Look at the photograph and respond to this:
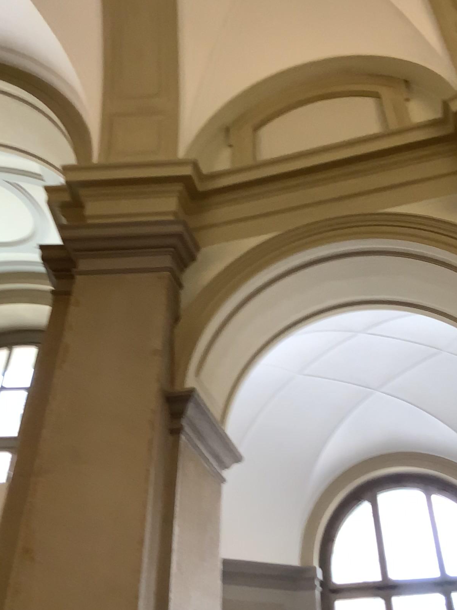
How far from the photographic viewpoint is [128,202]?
3832 millimetres

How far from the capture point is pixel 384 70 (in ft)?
13.4

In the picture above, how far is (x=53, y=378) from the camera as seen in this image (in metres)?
3.12

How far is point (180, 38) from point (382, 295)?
230cm

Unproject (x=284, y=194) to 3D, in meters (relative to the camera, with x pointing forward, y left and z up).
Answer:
(3.78, -0.35, 0.68)

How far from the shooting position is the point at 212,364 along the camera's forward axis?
3.62 metres

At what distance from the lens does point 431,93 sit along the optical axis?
3842 millimetres

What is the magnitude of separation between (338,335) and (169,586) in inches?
95.8

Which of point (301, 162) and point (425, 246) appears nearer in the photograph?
point (425, 246)

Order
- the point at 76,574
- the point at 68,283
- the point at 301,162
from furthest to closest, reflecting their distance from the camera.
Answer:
1. the point at 301,162
2. the point at 68,283
3. the point at 76,574

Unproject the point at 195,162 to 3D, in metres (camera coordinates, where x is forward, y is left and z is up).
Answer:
(4.12, 0.22, 0.96)

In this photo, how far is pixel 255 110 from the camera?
439 centimetres

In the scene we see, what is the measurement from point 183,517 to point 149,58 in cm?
308

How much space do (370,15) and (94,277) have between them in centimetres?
256

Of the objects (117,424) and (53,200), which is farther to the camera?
(53,200)

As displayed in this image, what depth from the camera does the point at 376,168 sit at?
12.0 ft

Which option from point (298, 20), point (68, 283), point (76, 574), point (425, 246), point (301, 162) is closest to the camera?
point (76, 574)

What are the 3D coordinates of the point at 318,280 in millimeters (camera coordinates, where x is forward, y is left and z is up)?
(3713, -549, 147)

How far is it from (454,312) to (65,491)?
234cm

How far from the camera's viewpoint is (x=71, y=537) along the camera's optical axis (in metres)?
2.62

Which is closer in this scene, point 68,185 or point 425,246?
point 425,246

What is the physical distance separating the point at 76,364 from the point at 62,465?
54 cm

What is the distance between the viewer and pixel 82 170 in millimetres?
3925
